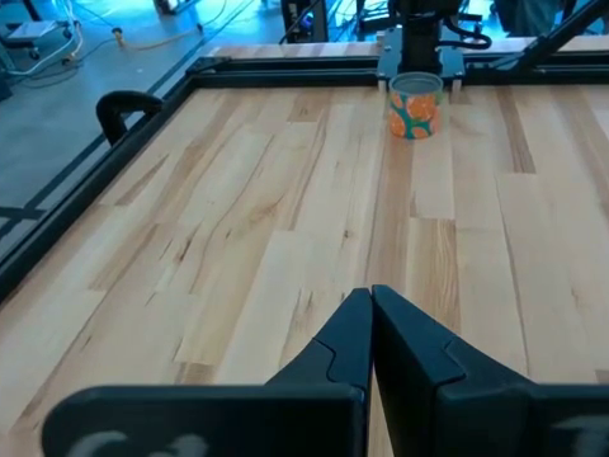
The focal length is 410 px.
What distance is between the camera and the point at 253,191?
46.1 centimetres

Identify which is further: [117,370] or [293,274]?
[293,274]

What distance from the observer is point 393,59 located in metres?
0.615

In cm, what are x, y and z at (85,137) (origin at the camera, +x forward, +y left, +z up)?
(242.4, 124.4, 51.8)

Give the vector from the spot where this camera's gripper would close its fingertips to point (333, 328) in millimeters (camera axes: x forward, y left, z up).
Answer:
(-30, 11, 1)

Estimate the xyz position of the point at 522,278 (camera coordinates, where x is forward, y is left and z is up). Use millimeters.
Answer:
(326, -179, -41)

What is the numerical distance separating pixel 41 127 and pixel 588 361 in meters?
3.018

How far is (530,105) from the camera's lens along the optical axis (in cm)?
51.7

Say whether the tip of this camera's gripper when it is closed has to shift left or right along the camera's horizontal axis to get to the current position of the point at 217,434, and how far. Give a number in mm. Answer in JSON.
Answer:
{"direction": "left", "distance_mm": 25}

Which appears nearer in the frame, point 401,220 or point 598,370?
point 598,370

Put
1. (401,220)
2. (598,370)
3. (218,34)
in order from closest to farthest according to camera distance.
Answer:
(598,370) → (401,220) → (218,34)

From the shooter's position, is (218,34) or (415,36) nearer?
(415,36)

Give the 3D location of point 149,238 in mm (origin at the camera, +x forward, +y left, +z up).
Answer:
(424, 156, -10)

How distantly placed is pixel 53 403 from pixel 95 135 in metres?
2.436

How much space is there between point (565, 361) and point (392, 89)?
33.6 cm

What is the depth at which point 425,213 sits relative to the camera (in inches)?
15.65

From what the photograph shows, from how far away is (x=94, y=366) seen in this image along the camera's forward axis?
32.3 centimetres

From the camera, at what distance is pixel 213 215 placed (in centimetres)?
43.9

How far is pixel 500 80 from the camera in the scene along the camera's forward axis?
22.18 inches

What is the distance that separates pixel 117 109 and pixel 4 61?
333.7 centimetres

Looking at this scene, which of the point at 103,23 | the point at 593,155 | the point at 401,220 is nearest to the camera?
the point at 401,220

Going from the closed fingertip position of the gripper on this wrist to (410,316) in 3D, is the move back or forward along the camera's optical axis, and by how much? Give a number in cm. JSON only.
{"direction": "back", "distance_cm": 2.5}

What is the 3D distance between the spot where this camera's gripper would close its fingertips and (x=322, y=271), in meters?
0.254

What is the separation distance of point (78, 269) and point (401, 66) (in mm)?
483

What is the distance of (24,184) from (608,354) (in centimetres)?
247.6

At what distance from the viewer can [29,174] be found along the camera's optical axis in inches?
86.57

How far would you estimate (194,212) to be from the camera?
0.445m
